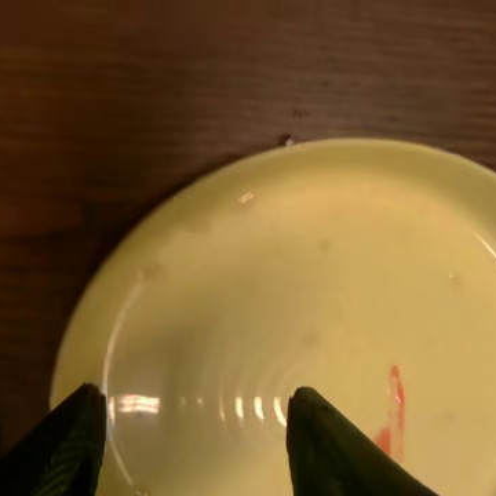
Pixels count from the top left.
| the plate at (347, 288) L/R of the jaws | right |
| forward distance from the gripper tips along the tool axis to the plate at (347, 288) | 0.074 m |
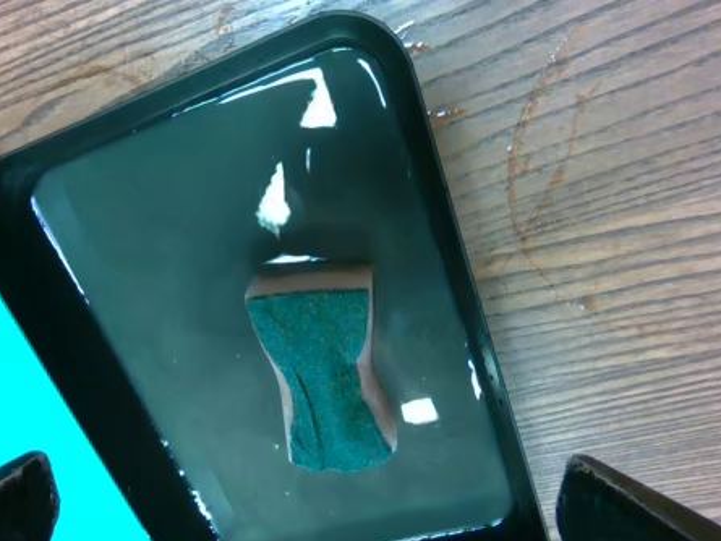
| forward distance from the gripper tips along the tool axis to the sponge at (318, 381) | 0.124 m |
